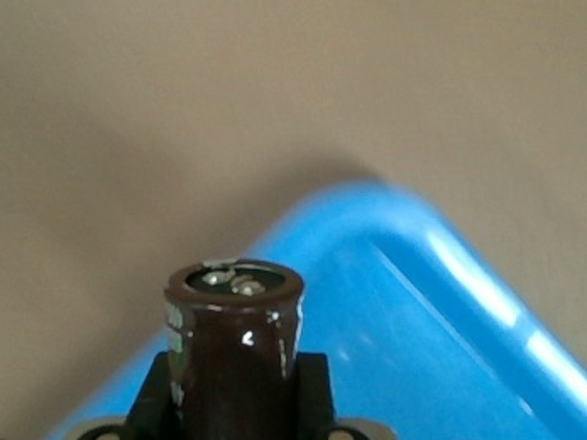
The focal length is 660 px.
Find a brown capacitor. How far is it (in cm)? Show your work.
Position in the image: (234, 371)
Opposite edges: (178, 412), (296, 412)
Size in the image = 296 - 178 = 118 px
Real size ≈ 2.3 cm
Distance = focal length * real size / size in the image = 660 * 2.3 / 118 = 12.9 cm
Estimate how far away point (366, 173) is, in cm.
24.4
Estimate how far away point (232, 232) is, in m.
0.244
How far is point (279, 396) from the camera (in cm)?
12.7
